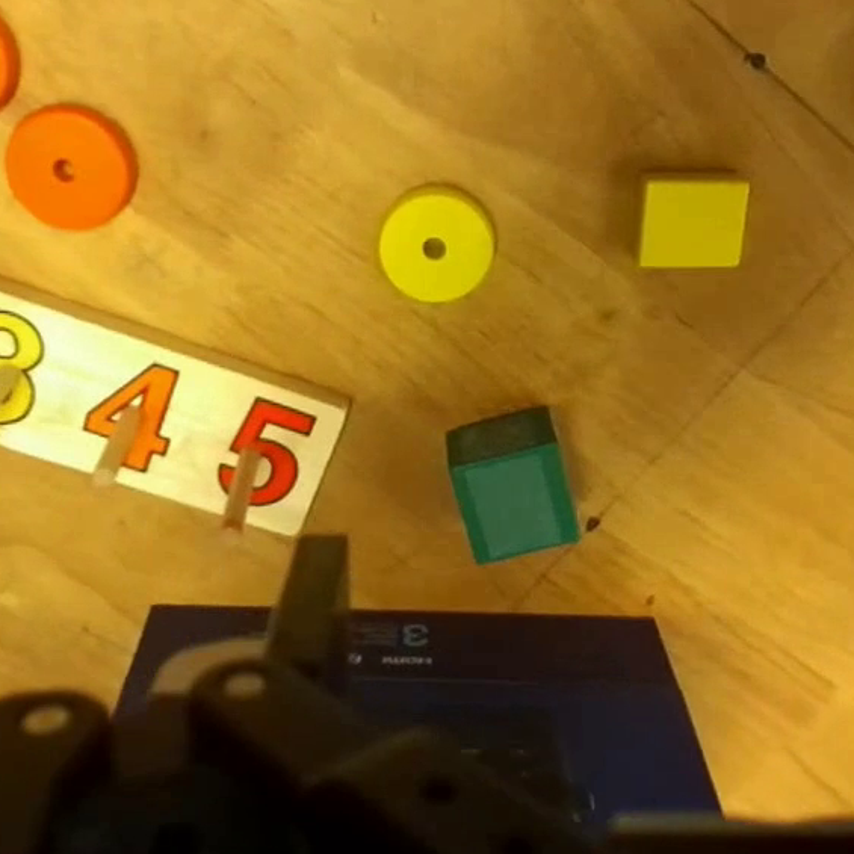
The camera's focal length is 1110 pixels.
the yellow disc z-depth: 35.1 cm.
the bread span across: No bread in view.
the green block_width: 3.8 cm.
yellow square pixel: (694,224)
